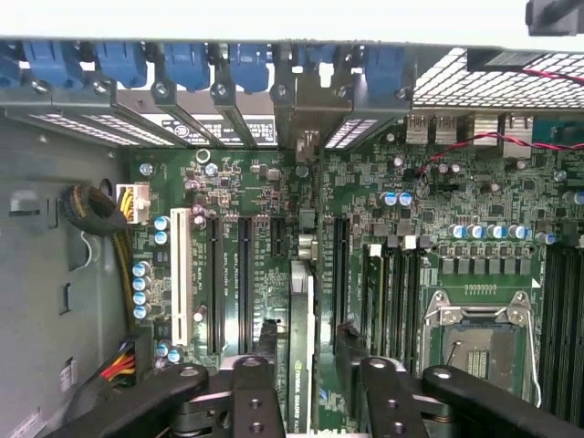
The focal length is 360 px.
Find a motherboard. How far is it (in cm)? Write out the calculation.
Position in the image: (408, 245)
Edges: (134, 283), (546, 272)
Size in pixels = √((546 − 134)² + (283 − 272)²) = 412 px
Physical size ≈ 27.2 cm
Distance = focal length × physical size ÷ size in pixels = 360 × 27.2 ÷ 412 = 23.8 cm
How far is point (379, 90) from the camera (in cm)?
11.8
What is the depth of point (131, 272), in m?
0.233
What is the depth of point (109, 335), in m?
0.217
